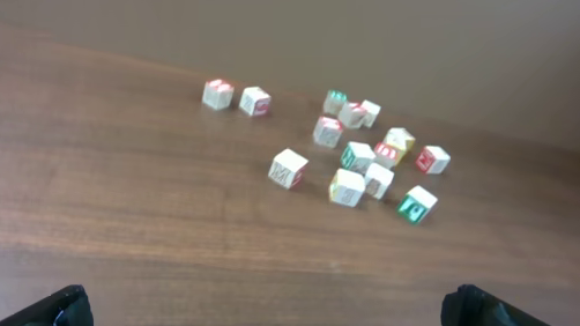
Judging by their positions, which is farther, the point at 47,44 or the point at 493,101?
the point at 493,101

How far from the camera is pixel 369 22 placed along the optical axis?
61.4 cm

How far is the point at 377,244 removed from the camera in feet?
1.308

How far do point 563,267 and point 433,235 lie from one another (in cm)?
18.4

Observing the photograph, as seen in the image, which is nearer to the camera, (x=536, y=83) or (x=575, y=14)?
(x=575, y=14)

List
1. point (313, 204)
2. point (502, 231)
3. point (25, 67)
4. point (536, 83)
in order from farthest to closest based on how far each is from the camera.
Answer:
point (536, 83) > point (502, 231) > point (25, 67) > point (313, 204)

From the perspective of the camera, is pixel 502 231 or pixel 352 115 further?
pixel 352 115

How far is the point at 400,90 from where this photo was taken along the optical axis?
0.704m

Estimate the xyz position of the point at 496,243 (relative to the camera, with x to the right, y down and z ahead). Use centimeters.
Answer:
(25.7, 10.1, 47.4)

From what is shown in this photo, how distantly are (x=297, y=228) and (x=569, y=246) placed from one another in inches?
15.94

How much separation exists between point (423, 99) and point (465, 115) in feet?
0.351

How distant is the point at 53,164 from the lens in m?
0.340

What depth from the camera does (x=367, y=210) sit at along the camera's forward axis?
44.2 cm

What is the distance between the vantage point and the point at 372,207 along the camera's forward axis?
1.474 feet

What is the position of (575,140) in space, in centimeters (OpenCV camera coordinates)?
(63.7, -5.0, 85.6)

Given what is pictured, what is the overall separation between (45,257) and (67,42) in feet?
1.264

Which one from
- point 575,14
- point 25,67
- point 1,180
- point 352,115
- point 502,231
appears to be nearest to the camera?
point 1,180

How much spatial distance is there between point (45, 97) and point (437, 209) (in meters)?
0.494

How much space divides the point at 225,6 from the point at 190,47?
8.6 centimetres

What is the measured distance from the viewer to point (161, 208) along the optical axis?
1.120ft

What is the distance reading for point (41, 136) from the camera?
1.192 feet

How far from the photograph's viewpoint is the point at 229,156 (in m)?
0.438

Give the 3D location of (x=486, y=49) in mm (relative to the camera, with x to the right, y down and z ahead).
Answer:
(349, -202, 680)
